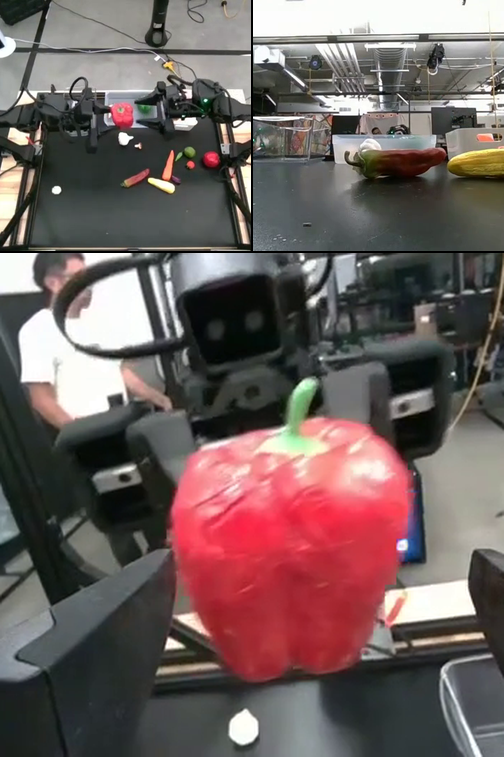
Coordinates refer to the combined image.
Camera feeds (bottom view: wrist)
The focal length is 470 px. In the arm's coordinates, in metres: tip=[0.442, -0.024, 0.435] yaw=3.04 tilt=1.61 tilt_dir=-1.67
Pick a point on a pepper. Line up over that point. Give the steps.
Pepper: pixel (291, 550)
Spot straight below the gripper: (335, 577)
Gap right in the picture ≈ -0.009 m
Gap up in the picture ≈ 0.001 m
Picture right, in the arm's axes = (cos(yaw), sin(yaw)) = (cos(3.04), sin(3.04)) = (-0.995, 0.101)
Picture up, in the arm's axes = (-sin(yaw), cos(yaw)) = (-0.101, -0.995)
Move = gap right * picture right + gap up * picture up = -0.009 * (-0.995, 0.101) + 0.001 * (-0.101, -0.995) = (0.009, -0.002) m
Target = tip + move = (0.442, -0.024) + (0.009, -0.002) = (0.451, -0.026) m
Distance to move = sqrt(0.009^2 + (-0.002)^2) = 0.009 m
Lined up before moving (within 0.02 m)? 0.009 < 0.02, so yes
